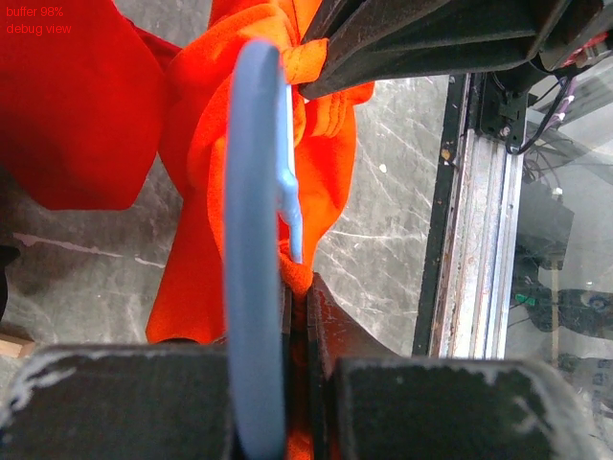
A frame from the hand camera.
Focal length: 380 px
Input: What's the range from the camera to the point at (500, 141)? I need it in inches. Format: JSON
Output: {"answer_in": 19.8}
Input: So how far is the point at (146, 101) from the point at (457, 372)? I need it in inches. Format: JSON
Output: {"answer_in": 8.0}
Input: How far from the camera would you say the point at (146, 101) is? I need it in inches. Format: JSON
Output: {"answer_in": 7.6}
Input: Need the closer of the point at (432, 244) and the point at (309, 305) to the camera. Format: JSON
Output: {"answer": "point at (309, 305)"}
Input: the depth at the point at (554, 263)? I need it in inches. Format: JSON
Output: {"answer_in": 20.2}
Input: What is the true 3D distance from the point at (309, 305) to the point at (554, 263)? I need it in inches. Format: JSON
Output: {"answer_in": 20.9}
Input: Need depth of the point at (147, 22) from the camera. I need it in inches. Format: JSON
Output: {"answer_in": 16.6}
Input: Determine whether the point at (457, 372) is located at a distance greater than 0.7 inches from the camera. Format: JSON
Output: {"answer": true}
